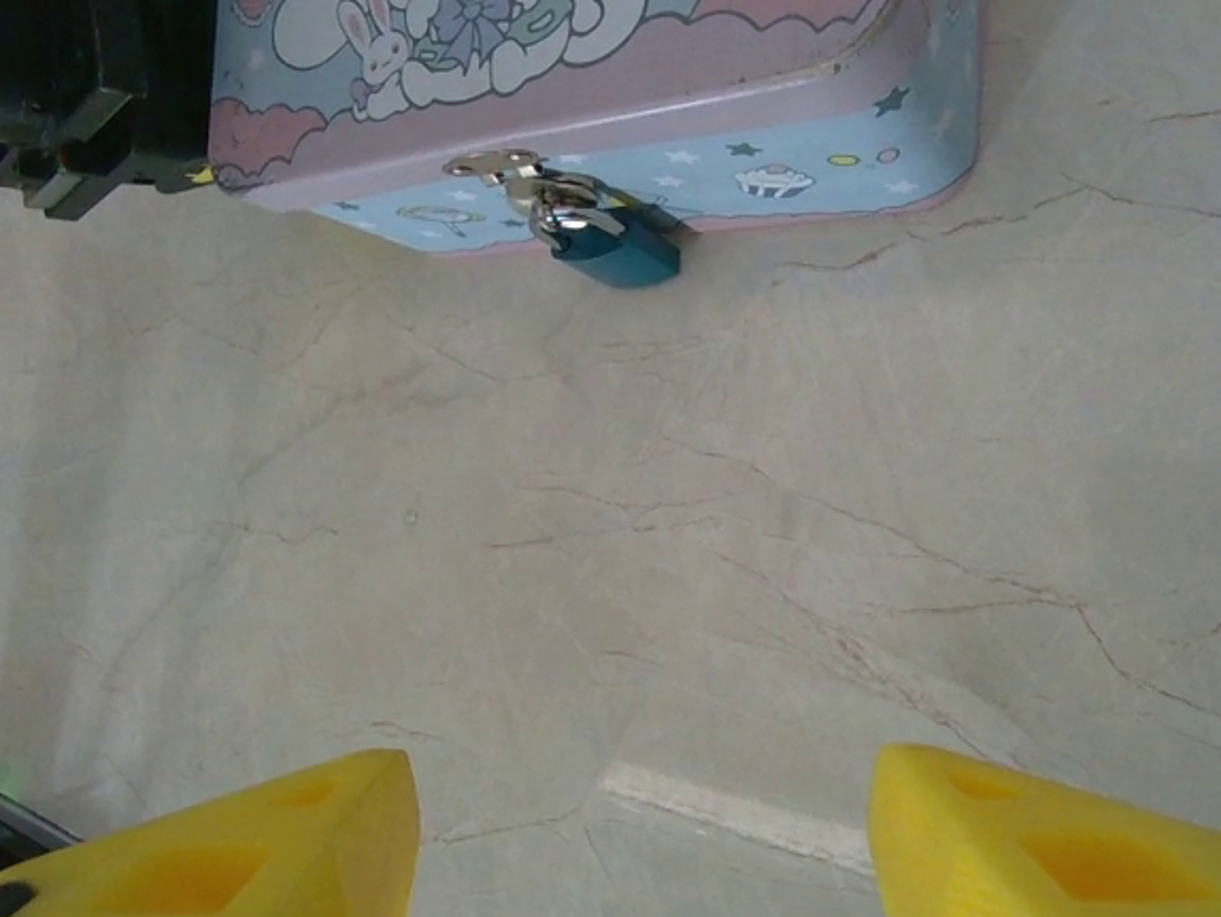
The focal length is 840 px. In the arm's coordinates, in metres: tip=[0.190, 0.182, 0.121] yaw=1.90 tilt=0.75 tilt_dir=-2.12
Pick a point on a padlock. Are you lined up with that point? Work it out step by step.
Padlock: pixel (620, 245)
Going straight down, the gripper lands at: (892, 668)
Error right in the image ≈ -0.053 m
Error up in the image ≈ 0.101 m
Image right, in the arm's axes = (cos(yaw), sin(yaw)) = (cos(1.90), sin(1.90)) = (-0.323, 0.946)
Image up, in the arm's axes = (-sin(yaw), cos(yaw)) = (-0.946, -0.323)
Move = error right * image right + error up * image up = -0.053 * (-0.323, 0.946) + 0.101 * (-0.946, -0.323) = (-0.078, -0.083) m
Goal = tip + move = (0.190, 0.182) + (-0.078, -0.083) = (0.112, 0.099) m
Length of the move = sqrt((-0.078)^2 + (-0.083)^2) = 0.114 m
Lined up (within 0.02 m)? 0.114 >= 0.02, so no
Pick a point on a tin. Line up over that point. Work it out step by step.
Tin: pixel (594, 90)
Going straight down, the gripper lands at: (892, 668)
Error right in the image ≈ -0.029 m
Error up in the image ≈ 0.108 m
Image right, in the arm's axes = (cos(yaw), sin(yaw)) = (cos(1.90), sin(1.90)) = (-0.323, 0.946)
Image up, in the arm's axes = (-sin(yaw), cos(yaw)) = (-0.946, -0.323)
Move = error right * image right + error up * image up = -0.029 * (-0.323, 0.946) + 0.108 * (-0.946, -0.323) = (-0.093, -0.062) m
Goal = tip + move = (0.190, 0.182) + (-0.093, -0.062) = (0.097, 0.120) m
Length of the move = sqrt((-0.093)^2 + (-0.062)^2) = 0.112 m
Lined up before moving (within 0.02 m)? 0.112 >= 0.02, so no
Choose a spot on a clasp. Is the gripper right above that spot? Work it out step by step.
Clasp: pixel (505, 171)
Going straight down, the gripper lands at: (892, 668)
Error right in the image ≈ -0.060 m
Error up in the image ≈ 0.107 m
Image right, in the arm's axes = (cos(yaw), sin(yaw)) = (cos(1.90), sin(1.90)) = (-0.323, 0.946)
Image up, in the arm's axes = (-sin(yaw), cos(yaw)) = (-0.946, -0.323)
Move = error right * image right + error up * image up = -0.060 * (-0.323, 0.946) + 0.107 * (-0.946, -0.323) = (-0.082, -0.091) m
Goal = tip + move = (0.190, 0.182) + (-0.082, -0.091) = (0.108, 0.091) m
Length of the move = sqrt((-0.082)^2 + (-0.091)^2) = 0.122 m
Lined up (within 0.02 m)? 0.122 >= 0.02, so no
